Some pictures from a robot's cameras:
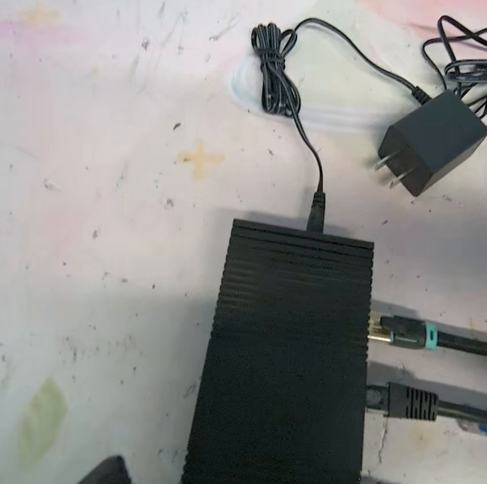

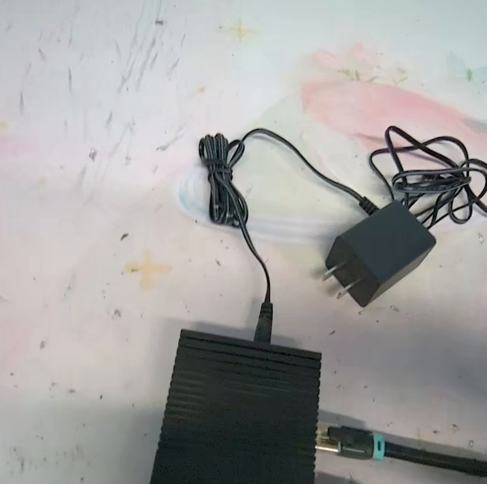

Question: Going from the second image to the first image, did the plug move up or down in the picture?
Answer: up

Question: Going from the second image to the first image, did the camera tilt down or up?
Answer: down

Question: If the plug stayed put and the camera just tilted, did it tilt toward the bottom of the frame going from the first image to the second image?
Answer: no

